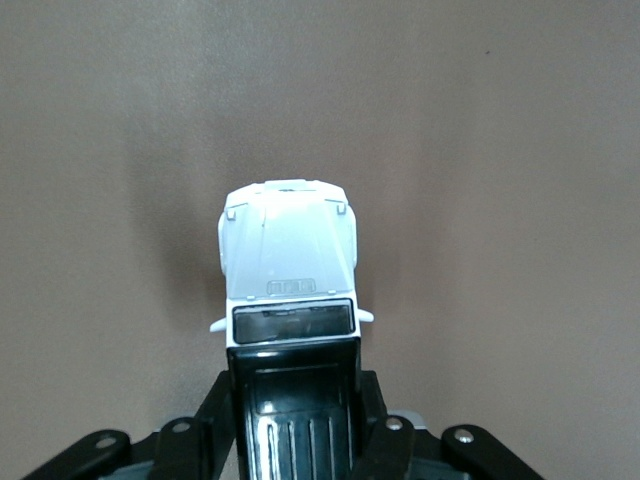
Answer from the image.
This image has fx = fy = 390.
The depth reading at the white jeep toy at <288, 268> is 133 millimeters.
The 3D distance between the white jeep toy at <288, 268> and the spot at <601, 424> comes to 198 millimeters.
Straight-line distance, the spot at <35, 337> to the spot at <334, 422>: 129 millimeters.
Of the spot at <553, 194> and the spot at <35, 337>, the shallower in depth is the spot at <35, 337>.
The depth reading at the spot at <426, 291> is 182 millimeters.
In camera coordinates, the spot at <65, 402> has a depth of 165 millimeters.
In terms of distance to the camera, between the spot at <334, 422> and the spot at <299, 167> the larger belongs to the spot at <299, 167>.
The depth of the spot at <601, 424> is 207 millimeters.
